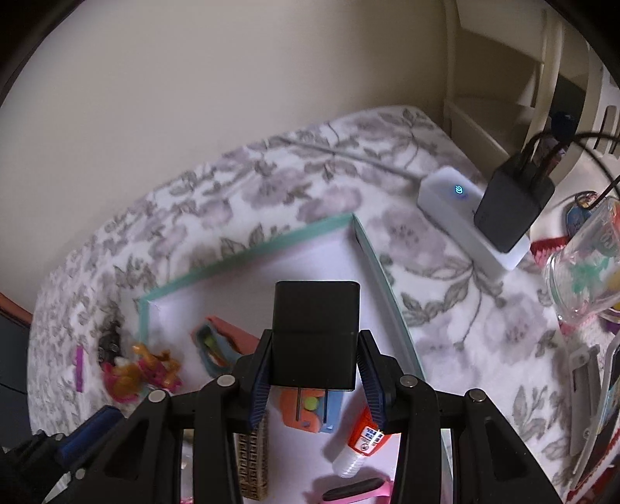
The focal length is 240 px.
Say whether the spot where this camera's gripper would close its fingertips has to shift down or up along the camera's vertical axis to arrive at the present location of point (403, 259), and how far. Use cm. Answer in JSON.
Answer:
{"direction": "up", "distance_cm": 4.7}

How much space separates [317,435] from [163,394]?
12.2cm

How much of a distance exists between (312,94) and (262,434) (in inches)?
16.55

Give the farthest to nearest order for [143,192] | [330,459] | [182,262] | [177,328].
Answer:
[143,192] → [182,262] → [177,328] → [330,459]

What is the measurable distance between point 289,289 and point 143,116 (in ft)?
1.286

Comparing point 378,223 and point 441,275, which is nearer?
point 441,275

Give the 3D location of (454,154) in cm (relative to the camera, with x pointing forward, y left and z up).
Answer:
(23.5, -17.6, 14.8)

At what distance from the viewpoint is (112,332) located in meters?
0.214

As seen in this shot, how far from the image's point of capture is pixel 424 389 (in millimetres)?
70

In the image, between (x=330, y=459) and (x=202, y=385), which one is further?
(x=202, y=385)

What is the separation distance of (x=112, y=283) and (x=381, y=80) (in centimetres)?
52.5

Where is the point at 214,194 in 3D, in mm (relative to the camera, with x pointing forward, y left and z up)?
(284, 132, 104)

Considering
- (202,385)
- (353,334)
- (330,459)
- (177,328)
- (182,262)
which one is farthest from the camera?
(182,262)

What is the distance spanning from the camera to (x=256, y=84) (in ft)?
0.859

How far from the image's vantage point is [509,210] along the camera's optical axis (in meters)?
0.114

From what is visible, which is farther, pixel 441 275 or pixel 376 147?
pixel 376 147

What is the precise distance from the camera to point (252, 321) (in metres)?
0.193

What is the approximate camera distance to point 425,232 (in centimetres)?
19.7

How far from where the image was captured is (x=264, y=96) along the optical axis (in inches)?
11.06

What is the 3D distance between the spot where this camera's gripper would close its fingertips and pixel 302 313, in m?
0.030

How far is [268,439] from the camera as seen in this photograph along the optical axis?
147 mm

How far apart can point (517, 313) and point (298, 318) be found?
0.184m

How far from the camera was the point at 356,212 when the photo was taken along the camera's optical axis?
0.221m

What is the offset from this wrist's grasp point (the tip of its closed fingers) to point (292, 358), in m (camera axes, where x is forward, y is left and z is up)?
(-0.031, 0.011, 0.000)

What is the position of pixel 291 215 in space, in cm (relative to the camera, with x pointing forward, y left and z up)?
(23.7, 2.3, 5.8)

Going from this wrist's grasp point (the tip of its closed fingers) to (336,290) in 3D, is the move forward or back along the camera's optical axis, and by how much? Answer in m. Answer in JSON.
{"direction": "back", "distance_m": 0.021}

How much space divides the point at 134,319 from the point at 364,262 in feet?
0.896
